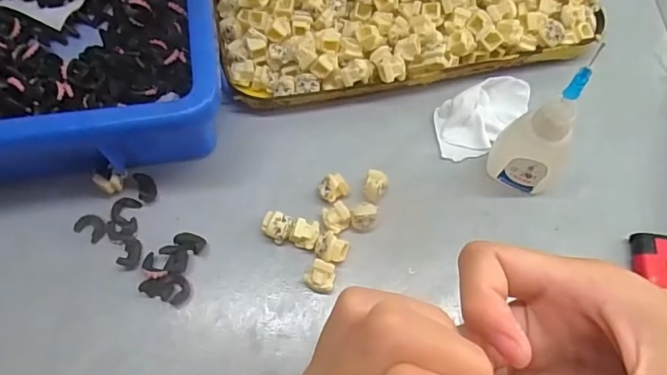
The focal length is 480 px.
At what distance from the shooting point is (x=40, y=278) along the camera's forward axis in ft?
0.831

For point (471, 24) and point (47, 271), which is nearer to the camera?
point (47, 271)

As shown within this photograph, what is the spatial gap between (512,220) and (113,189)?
22.0 centimetres

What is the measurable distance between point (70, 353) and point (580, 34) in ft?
1.104

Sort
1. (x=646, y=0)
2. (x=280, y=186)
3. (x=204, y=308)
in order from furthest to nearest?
(x=646, y=0)
(x=280, y=186)
(x=204, y=308)

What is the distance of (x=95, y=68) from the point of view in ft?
0.901

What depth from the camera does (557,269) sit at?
166 millimetres

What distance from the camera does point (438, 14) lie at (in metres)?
0.289

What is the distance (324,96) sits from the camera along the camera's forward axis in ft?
0.944

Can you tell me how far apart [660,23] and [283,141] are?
10.39 inches

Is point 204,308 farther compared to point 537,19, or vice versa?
point 537,19

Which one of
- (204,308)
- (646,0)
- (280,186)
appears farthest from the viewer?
(646,0)

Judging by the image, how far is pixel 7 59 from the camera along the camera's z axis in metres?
0.286

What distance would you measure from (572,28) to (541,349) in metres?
0.211

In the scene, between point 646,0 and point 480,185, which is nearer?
point 480,185

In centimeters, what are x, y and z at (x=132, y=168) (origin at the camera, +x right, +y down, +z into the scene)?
(-11.2, -1.1, 26.8)

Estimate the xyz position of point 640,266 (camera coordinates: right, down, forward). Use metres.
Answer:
(0.158, 0.041, 0.249)

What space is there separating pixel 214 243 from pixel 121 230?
5.0 cm

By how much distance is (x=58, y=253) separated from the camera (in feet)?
0.843

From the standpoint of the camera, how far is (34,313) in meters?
0.247

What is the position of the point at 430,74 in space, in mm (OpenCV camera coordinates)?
(58, -68, 288)

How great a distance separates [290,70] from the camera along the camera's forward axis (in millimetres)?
293

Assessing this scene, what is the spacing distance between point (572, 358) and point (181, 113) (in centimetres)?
19.1
